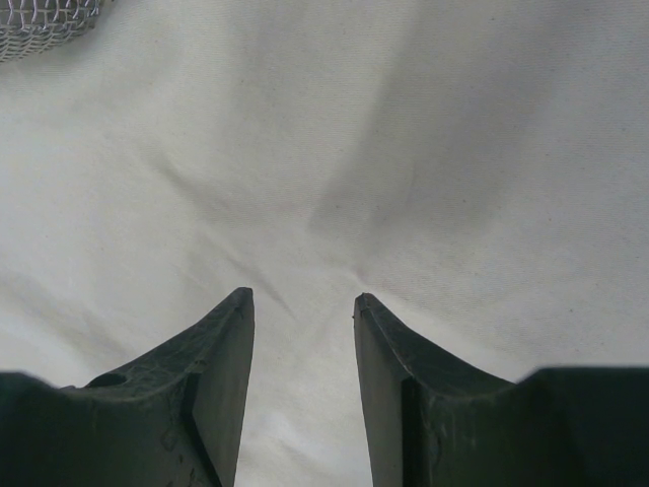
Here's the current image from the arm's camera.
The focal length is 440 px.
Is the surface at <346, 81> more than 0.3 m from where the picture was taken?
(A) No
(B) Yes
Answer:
A
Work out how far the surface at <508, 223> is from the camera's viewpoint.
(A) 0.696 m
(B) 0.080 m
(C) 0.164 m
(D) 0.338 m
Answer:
C
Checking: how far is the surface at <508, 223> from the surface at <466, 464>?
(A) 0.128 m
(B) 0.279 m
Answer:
A
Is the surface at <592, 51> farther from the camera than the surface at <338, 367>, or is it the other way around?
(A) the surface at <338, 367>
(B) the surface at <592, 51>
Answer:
A
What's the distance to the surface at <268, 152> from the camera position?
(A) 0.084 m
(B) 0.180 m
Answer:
B
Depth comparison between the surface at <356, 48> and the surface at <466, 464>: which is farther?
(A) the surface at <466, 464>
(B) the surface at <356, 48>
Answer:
B
